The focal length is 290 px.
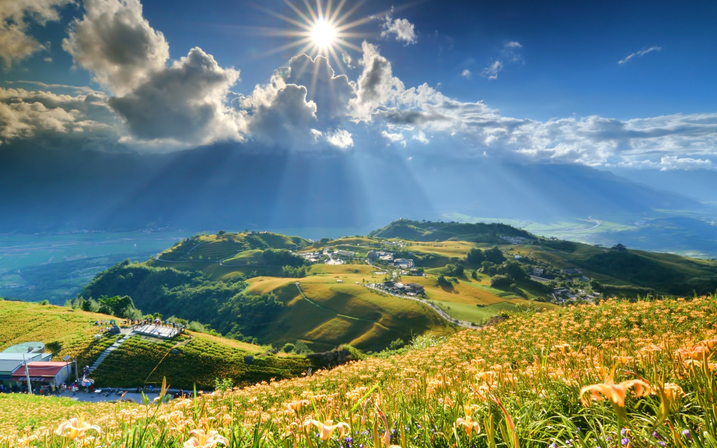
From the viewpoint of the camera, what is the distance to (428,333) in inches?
828

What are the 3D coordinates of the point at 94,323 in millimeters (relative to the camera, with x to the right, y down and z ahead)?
(-43589, 16424, 48094)

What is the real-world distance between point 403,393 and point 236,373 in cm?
3726

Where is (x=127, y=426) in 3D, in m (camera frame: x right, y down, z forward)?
(-3.10, 2.71, 3.91)

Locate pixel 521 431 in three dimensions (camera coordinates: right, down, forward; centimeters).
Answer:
(148, 189, 265)

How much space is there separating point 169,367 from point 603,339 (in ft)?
142

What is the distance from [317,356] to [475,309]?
51653 mm

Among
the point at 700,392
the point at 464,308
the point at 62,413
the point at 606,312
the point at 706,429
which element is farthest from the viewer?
the point at 464,308

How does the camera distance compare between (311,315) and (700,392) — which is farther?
(311,315)

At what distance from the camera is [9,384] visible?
3278cm

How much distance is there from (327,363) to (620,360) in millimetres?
35686

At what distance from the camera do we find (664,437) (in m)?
2.06

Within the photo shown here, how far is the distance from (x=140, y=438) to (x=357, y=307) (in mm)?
73875

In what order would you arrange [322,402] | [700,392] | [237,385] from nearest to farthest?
1. [700,392]
2. [322,402]
3. [237,385]

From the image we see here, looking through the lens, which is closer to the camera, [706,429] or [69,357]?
[706,429]

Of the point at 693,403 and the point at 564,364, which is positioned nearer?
the point at 693,403

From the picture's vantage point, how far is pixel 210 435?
6.80 feet

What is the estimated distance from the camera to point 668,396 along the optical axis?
2.29 metres

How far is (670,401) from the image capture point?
2352 mm

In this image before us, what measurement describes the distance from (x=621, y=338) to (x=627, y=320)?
2699 millimetres

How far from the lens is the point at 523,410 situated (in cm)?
335

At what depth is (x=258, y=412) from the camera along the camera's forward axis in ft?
17.0

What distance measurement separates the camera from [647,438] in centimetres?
214
